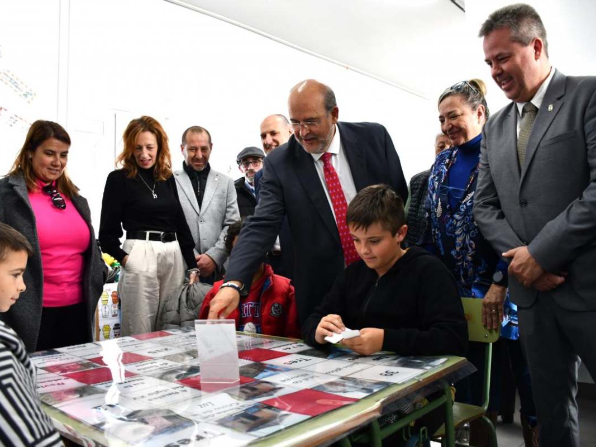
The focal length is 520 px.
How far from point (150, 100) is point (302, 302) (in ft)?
9.04

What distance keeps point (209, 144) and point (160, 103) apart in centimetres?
111

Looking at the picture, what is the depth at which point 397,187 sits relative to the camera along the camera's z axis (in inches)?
83.2

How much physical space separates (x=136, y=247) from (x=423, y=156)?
6.29 meters

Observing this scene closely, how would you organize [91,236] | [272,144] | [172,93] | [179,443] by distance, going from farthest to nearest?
[172,93], [272,144], [91,236], [179,443]

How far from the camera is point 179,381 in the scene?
1.20m

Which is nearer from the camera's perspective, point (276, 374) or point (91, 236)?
point (276, 374)

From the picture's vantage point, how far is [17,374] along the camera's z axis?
59 centimetres

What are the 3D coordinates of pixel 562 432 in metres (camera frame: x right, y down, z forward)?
(0.84, 0.66, 1.66)

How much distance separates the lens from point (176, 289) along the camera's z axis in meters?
2.85

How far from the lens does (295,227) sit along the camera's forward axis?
202 cm

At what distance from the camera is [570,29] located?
10.7 ft

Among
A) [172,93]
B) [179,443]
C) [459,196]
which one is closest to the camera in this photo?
[179,443]

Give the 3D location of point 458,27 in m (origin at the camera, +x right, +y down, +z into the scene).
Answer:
(1.72, -2.11, 5.58)

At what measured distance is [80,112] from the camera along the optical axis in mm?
3660

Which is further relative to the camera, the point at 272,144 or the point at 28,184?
the point at 272,144

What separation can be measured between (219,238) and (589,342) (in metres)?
2.15

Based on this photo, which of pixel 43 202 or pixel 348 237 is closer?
pixel 348 237

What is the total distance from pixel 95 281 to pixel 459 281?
1.65 meters

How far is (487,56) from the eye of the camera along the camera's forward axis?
68.6 inches

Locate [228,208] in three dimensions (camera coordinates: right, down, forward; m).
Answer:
(-0.44, -0.09, 3.29)

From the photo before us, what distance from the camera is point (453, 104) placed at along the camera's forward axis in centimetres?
216

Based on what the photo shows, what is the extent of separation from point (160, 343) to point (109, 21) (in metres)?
3.02
